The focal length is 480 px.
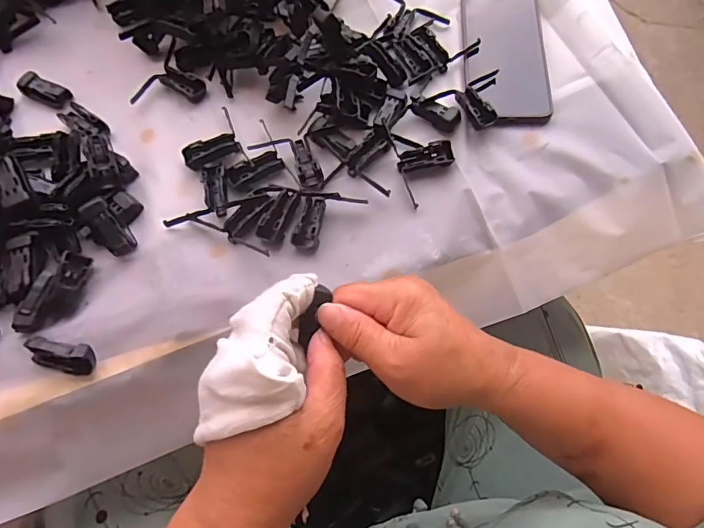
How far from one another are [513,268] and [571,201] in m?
0.08

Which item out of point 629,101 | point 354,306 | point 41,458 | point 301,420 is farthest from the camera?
point 629,101

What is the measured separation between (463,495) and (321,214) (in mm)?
280

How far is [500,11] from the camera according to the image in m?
0.47

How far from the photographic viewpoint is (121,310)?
1.248 ft

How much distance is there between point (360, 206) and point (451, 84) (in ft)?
0.51

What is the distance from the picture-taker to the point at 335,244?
399 millimetres

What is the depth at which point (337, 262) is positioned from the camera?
39.2 centimetres

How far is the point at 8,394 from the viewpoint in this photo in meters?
0.37

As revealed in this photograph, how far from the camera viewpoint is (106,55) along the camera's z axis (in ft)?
1.64

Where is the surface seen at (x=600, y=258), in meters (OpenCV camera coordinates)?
(0.209, -0.005, 0.389)

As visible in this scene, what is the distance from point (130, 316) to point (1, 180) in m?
0.14

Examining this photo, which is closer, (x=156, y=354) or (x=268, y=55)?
(x=156, y=354)

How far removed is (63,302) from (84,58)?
0.26 metres

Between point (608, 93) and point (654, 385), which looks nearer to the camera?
point (608, 93)

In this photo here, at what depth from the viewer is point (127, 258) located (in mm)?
410

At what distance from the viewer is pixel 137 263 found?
1.322ft

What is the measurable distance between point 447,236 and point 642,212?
16.9cm

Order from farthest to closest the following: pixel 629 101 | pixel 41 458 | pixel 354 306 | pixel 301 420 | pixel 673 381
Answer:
pixel 673 381
pixel 629 101
pixel 41 458
pixel 354 306
pixel 301 420

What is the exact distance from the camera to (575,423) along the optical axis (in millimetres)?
265

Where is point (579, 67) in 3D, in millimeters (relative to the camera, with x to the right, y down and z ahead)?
(221, -190, 445)

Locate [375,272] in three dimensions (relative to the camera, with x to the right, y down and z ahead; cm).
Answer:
(2.0, 0.6, 38.5)
